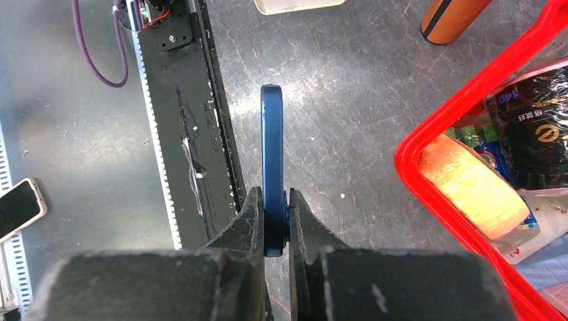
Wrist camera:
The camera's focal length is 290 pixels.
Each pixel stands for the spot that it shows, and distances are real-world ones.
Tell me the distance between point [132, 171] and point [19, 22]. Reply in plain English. Estimated: 393 millimeters.
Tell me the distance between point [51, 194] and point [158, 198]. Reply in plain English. Estimated: 238 millimeters.
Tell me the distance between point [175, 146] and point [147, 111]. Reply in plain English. Estimated: 84 millimeters.
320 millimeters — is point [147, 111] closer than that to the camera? nope
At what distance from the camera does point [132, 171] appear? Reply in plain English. 517 millimeters or so.
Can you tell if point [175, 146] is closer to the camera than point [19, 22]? yep
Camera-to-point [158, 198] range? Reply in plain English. That's 507 millimeters.
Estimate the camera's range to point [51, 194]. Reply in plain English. About 558 millimeters.
